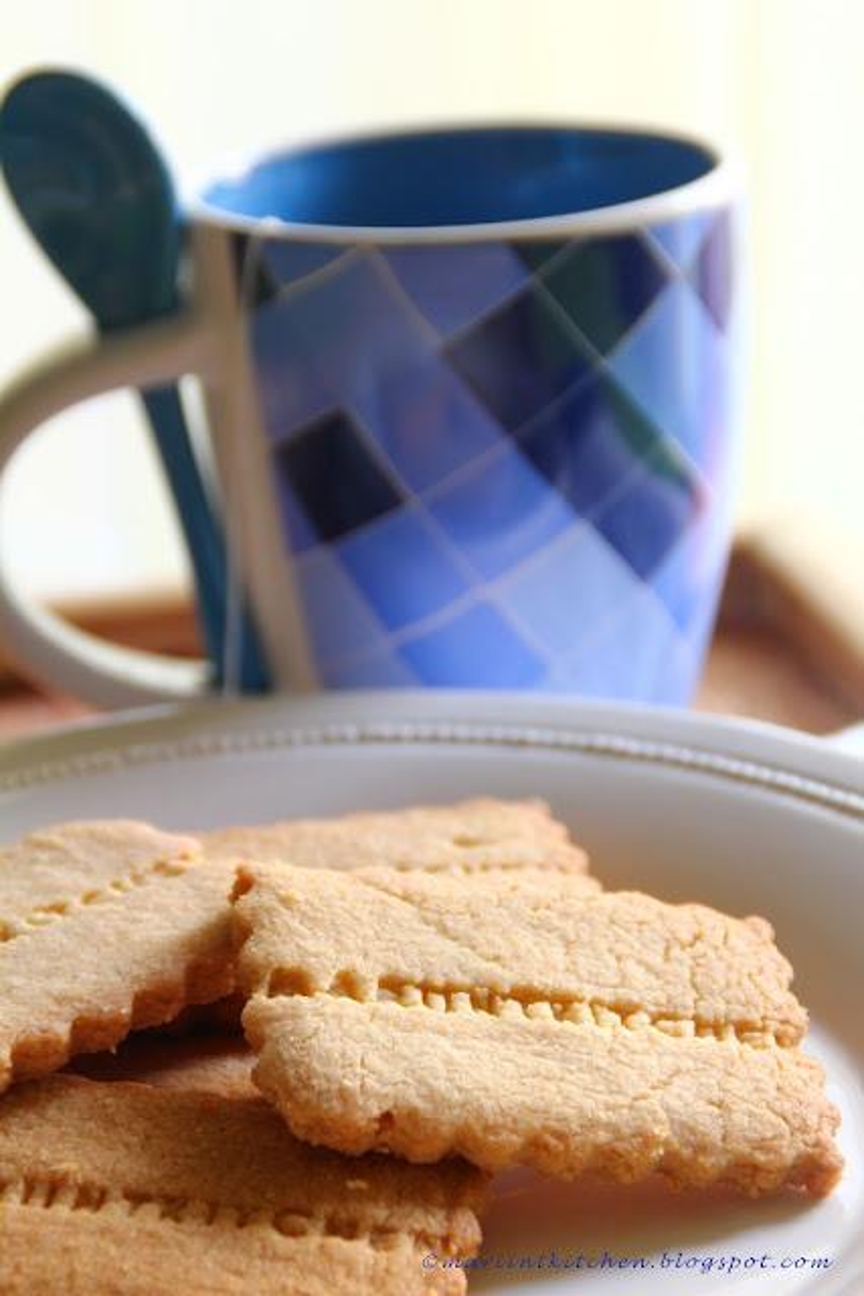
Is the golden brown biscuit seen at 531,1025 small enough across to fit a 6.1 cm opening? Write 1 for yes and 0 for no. 1
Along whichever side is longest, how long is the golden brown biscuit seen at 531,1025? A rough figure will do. 7 cm
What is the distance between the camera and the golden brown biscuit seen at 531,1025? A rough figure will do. 34 cm
